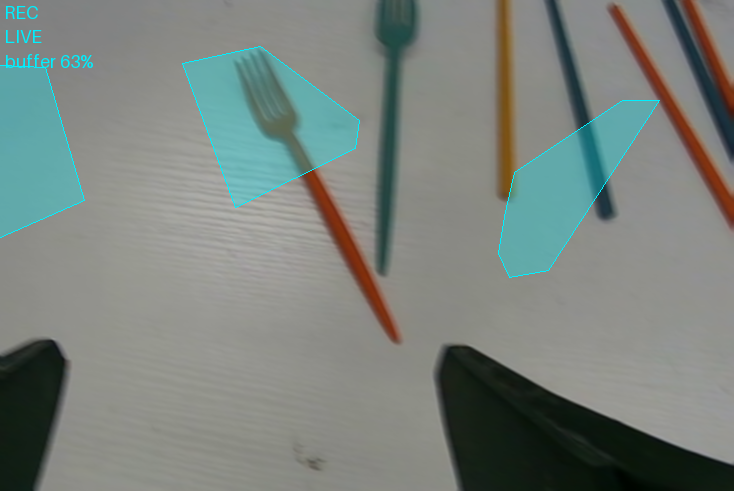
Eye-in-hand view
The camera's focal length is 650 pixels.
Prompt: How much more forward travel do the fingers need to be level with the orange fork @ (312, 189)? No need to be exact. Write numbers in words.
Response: seven inches

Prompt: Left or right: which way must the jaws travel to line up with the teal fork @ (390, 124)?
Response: right

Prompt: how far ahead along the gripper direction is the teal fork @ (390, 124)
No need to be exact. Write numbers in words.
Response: nine inches

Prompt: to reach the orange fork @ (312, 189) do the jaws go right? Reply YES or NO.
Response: YES

